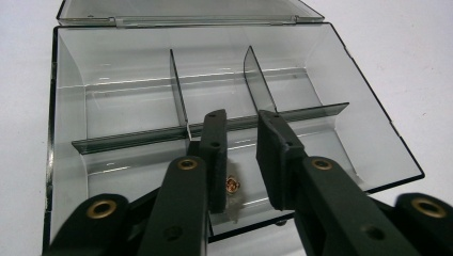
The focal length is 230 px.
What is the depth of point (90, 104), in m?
0.153
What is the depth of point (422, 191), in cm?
17.5
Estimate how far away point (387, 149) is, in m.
0.144
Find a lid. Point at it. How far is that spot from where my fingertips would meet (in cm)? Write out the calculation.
Where the fingertips would meet: pixel (247, 141), depth ≈ 11.2 cm
Lid: pixel (87, 13), depth ≈ 14.2 cm
Ahead = object depth - fingertip depth = 14.2 - 11.2 = 3.0 cm
Right of the fingertips ≈ -9.6 cm
Down from the fingertips ≈ -7.8 cm
Distance = √(ahead² + right² + down²) = √(3.0² + (-9.6)² + (-7.8)²) = 12.7 cm
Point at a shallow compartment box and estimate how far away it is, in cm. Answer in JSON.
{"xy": [143, 78], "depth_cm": 16.7}
